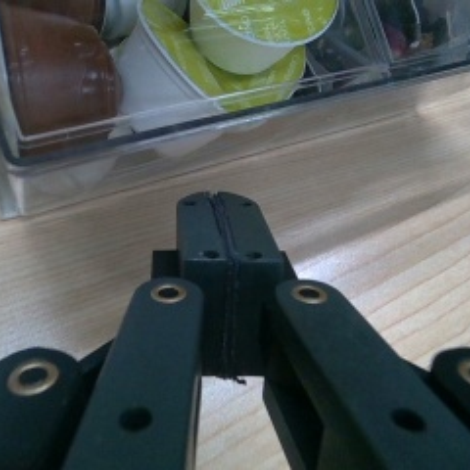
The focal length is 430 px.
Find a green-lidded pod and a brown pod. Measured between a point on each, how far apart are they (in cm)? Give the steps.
Green-lidded pod: pixel (261, 30), depth ≈ 13.1 cm
Brown pod: pixel (55, 67), depth ≈ 11.3 cm
Difference across the image ≈ 6.1 cm
Depth difference = 13.1 - 11.3 = 1.8 cm
Distance = √(difference across the image² + depth difference²) = √(6.1² + 1.8²) = 6.4 cm
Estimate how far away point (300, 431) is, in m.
0.070
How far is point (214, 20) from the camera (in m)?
0.130
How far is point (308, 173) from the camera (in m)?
0.224
